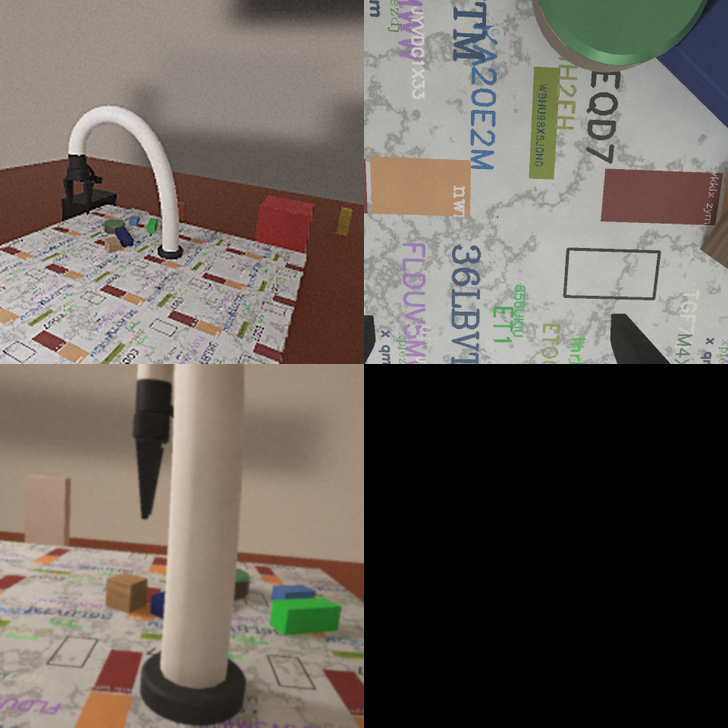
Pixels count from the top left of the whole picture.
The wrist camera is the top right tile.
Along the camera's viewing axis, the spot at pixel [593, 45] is 163 mm out.
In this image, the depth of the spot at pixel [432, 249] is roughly 210 mm.
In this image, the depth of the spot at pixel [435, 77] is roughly 192 mm.
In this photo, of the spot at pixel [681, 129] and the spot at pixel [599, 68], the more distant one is the spot at pixel [681, 129].
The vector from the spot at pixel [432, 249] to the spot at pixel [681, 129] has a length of 169 mm.
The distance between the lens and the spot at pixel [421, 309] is 217 mm.
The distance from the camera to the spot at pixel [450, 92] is 194 mm.
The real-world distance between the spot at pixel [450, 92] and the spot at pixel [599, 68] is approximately 85 mm.
